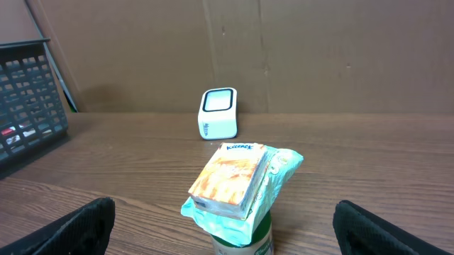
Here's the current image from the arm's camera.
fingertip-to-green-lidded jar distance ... 6.2 in
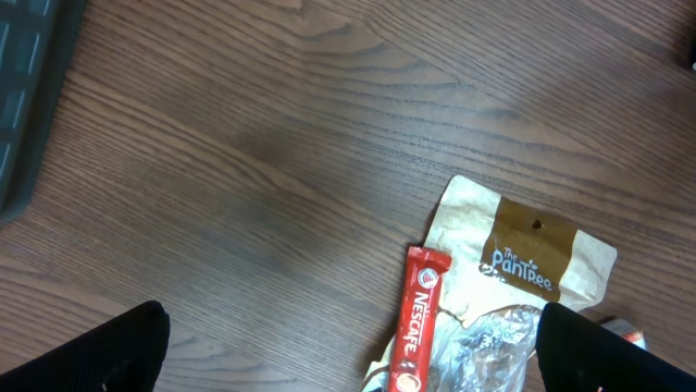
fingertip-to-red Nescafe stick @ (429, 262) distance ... 7.5 in
